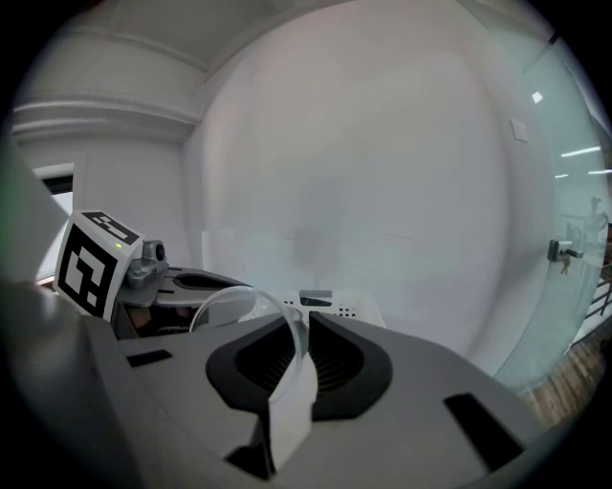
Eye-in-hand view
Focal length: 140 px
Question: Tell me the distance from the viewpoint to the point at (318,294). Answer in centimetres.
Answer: 33.6 centimetres

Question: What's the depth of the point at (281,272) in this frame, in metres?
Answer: 0.729 metres

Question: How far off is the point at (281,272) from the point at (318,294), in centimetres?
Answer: 42.5 centimetres

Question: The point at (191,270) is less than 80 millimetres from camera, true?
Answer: no

